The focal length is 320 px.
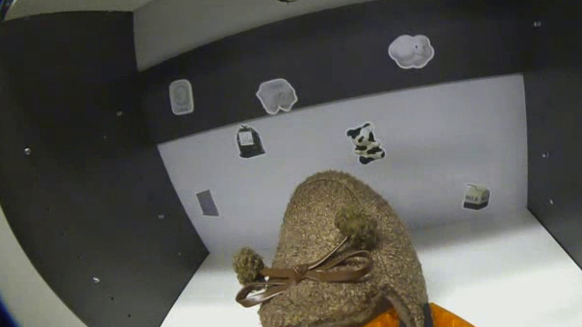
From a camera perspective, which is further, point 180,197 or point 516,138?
point 180,197

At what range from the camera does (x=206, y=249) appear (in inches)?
19.36

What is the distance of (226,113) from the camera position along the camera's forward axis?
39.0cm

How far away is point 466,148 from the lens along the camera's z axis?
326 mm

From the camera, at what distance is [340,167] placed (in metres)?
0.379

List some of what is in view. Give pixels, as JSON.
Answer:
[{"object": "bow", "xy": [332, 266]}]

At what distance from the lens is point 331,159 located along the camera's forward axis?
37.7 centimetres

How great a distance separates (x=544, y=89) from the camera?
22.2cm

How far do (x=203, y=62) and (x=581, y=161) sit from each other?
0.442 metres

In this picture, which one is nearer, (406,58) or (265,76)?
(406,58)

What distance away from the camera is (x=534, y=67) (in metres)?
0.233

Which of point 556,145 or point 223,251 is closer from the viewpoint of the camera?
point 556,145

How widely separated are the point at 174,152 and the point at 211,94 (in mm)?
115

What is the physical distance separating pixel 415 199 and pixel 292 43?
0.269 m

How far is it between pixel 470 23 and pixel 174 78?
1.256ft

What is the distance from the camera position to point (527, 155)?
0.303 meters

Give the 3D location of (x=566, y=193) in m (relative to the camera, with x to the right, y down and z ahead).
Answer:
(0.269, 0.039, 0.214)

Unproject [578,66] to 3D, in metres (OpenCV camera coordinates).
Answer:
(0.219, -0.093, 0.152)
